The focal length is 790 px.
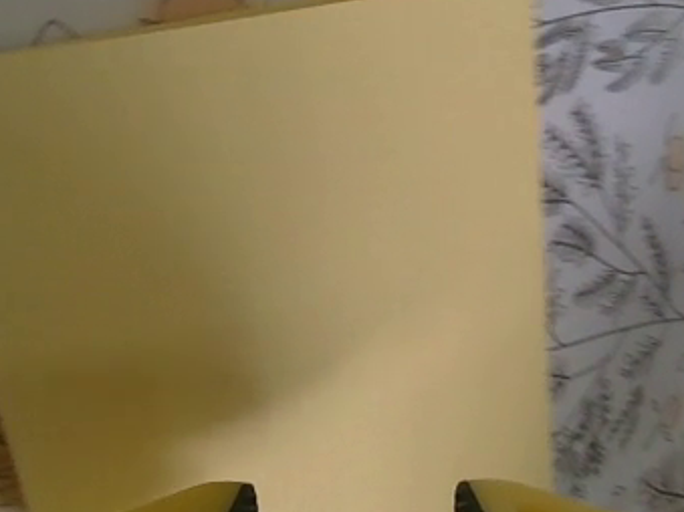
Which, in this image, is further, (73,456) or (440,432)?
(440,432)

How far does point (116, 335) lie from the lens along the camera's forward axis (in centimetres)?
10.5

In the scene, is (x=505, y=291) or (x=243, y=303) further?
(x=505, y=291)

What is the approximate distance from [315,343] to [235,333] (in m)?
0.016

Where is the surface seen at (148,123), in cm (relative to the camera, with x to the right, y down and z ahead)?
(-2.5, -1.7, 10.1)

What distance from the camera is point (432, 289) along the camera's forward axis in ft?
0.470

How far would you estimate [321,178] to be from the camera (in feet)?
0.399

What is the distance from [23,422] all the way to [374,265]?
5.9 centimetres

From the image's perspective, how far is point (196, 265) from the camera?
11.0 cm

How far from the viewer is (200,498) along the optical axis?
8.4cm

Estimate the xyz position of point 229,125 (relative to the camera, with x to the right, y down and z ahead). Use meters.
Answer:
(-0.016, -0.018, 0.109)

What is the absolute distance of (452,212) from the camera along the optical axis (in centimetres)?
14.4

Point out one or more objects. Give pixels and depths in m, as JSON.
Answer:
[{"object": "paper", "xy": [235, 289], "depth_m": 0.115}]

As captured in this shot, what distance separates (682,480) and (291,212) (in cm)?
16.2

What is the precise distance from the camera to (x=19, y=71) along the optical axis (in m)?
0.090

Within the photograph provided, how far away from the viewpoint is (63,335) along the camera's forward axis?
101 mm

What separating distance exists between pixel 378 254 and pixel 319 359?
20 mm

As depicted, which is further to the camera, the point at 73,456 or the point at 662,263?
the point at 662,263
